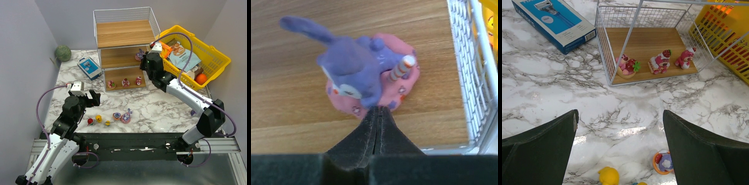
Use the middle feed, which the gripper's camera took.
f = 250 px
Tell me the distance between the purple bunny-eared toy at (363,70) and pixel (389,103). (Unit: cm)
Roughly 2.9 cm.

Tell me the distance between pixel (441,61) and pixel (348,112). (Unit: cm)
Roughly 7.3 cm.

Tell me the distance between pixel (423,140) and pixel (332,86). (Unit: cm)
Roughly 6.6 cm.

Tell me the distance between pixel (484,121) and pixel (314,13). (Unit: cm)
Roughly 18.2 cm.

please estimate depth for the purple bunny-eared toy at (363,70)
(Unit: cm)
Roughly 13.9 cm.

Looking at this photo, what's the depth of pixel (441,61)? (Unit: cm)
Roughly 17.1 cm.

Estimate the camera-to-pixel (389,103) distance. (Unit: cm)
Roughly 15.4 cm.

